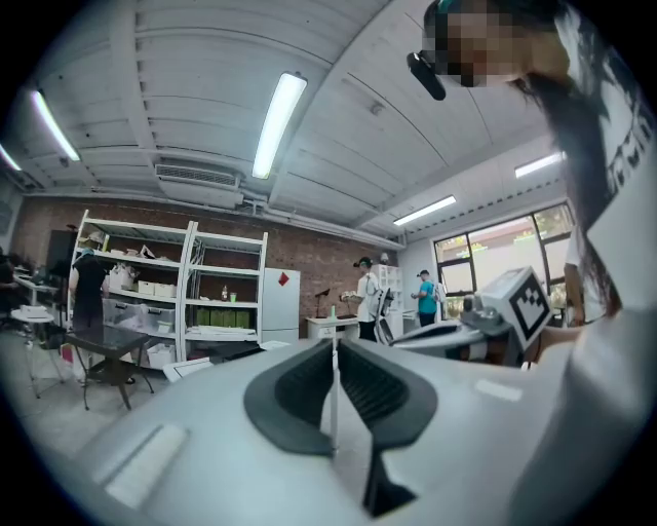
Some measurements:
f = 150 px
Query: Okay, point column 283, row 226 versus point column 339, row 180: which one's closer to the camera?
Result: point column 339, row 180
Query: Okay, point column 375, row 133 versus point column 337, row 238: which one's closer to the camera?
Result: point column 375, row 133
Query: Okay, point column 256, row 139 versus point column 244, row 211: which one's closer to the camera?
Result: point column 256, row 139
Query: Camera distance of point column 409, row 168? [metres] Round it.
Result: about 2.0 m
Query: What's the straight distance from point column 375, row 133 over to point column 337, row 238? [metres] Round it.
Result: about 2.4 m
Query: Find the real distance, not the image one, between point column 256, row 139 and point column 244, row 211. [metres] Round it.
Result: about 1.4 m
